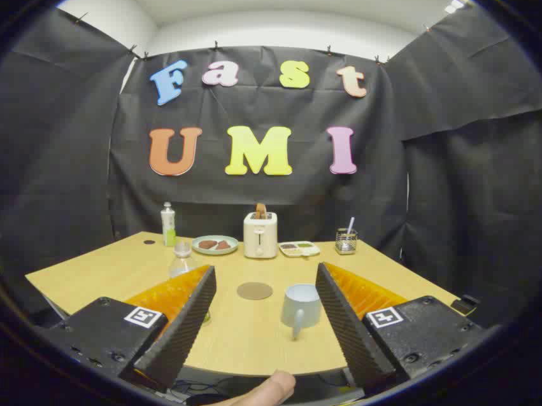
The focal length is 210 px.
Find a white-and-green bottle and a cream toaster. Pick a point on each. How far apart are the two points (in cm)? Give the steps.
White-and-green bottle: pixel (168, 224), depth: about 76.4 cm
Cream toaster: pixel (260, 235), depth: about 71.8 cm
Gap in the image plane: about 38.9 cm
Depth gap = 76.4 - 71.8 = 4.6 cm
Straight-line distance = sqrt(gap in the image plane^2 + depth gap^2) = sqrt(38.9^2 + 4.6^2) = 39.2 cm
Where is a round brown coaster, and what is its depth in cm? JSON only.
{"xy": [255, 290], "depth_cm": 45.1}
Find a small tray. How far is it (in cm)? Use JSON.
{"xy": [299, 248], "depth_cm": 80.6}
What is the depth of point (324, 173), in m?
1.06
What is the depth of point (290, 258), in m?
0.73
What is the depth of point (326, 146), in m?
1.07
